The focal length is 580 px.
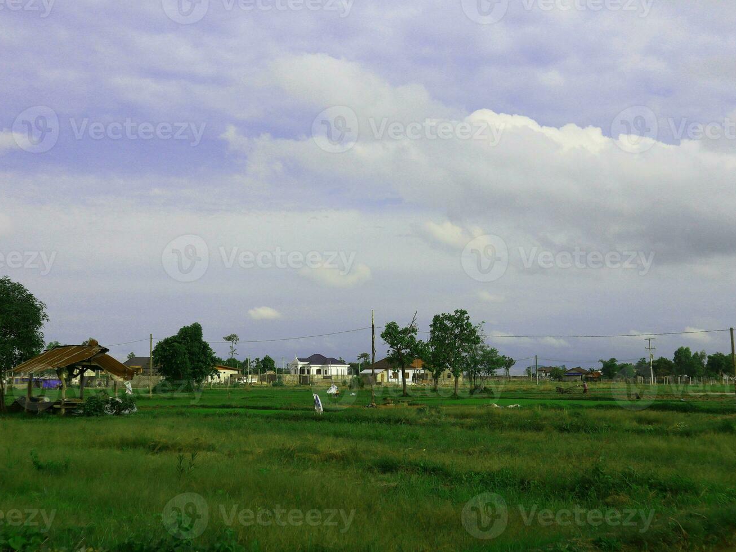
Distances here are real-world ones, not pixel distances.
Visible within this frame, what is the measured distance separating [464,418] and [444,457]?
1351cm

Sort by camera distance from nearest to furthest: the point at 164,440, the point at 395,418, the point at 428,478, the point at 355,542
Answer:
the point at 355,542
the point at 428,478
the point at 164,440
the point at 395,418

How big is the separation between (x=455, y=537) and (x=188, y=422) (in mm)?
21849

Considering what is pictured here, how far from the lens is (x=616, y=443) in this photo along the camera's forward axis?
20035 millimetres

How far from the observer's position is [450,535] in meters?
9.23

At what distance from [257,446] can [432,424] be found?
1125 cm

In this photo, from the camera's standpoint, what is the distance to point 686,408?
1364 inches

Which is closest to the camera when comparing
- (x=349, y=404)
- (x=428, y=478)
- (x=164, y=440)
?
(x=428, y=478)

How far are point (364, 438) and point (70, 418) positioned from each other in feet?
57.6

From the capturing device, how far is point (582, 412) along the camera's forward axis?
31.3 m

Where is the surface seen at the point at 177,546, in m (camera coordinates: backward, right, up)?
(-6.82, -2.22, -3.15)

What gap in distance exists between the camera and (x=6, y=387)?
2687 inches

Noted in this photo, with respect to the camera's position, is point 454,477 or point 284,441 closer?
point 454,477

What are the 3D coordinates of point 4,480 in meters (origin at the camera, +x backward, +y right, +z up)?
(-11.73, -7.24, -4.08)

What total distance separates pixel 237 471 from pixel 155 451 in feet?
18.8

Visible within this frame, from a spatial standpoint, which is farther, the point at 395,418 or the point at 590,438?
the point at 395,418

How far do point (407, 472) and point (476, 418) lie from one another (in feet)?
50.0

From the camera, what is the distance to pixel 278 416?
33644 mm

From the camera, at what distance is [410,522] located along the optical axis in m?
9.95

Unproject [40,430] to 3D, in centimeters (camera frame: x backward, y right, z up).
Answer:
(-2264, -1260, -597)

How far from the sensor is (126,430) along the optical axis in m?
22.5

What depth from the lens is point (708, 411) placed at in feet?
110

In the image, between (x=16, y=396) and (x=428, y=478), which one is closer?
(x=428, y=478)
